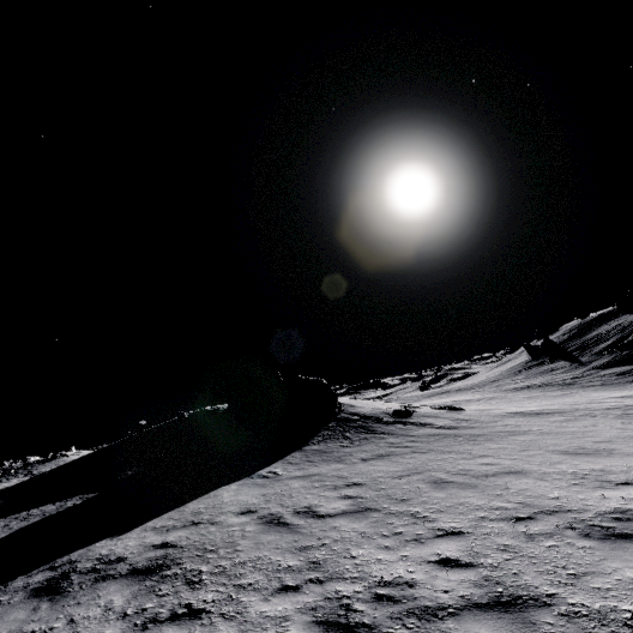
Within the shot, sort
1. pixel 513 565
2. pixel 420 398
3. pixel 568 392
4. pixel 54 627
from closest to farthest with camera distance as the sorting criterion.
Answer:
pixel 513 565
pixel 54 627
pixel 568 392
pixel 420 398

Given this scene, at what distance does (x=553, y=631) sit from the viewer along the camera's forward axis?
3.77 m

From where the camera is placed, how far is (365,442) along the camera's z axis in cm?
1608

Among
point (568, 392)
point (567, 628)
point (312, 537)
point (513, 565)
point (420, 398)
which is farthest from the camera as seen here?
point (420, 398)

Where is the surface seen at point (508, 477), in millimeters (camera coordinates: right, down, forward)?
(4496, 3810, 9017)

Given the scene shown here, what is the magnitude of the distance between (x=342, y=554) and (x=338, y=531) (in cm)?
102

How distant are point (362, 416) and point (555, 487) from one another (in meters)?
14.1

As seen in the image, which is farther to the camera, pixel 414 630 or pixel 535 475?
pixel 535 475

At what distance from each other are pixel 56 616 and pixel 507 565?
21.7 ft

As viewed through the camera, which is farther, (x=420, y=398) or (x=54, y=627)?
(x=420, y=398)

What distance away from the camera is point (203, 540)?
310 inches

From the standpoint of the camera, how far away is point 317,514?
8.31m

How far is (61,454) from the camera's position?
5219cm

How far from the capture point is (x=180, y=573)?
6.50 meters

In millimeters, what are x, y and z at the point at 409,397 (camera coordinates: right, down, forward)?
(16604, 14786, 68715)

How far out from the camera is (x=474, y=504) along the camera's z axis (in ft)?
25.1

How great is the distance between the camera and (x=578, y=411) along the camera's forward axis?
805 inches

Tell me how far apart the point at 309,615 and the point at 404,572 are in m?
1.49

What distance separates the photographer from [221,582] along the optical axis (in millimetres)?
5905

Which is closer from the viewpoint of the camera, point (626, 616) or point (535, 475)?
point (626, 616)

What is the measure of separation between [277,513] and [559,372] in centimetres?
4780

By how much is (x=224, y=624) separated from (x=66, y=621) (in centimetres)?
273

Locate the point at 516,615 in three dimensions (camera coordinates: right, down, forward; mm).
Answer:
(2104, 3172, 4080)
